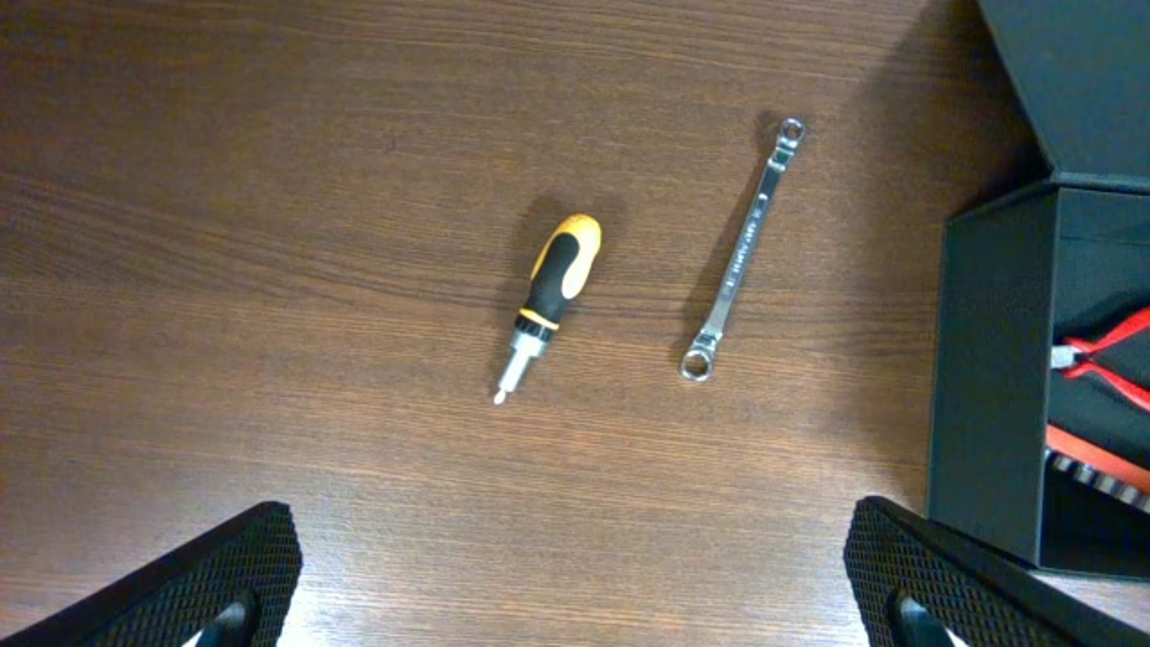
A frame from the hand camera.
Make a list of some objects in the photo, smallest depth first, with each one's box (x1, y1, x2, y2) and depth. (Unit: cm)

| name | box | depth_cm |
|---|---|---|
| yellow black screwdriver | [494, 214, 602, 404] | 32.5 |
| red pliers | [1051, 307, 1150, 412] | 33.3 |
| black box | [927, 0, 1150, 579] | 34.6 |
| silver wrench | [679, 119, 805, 381] | 35.0 |

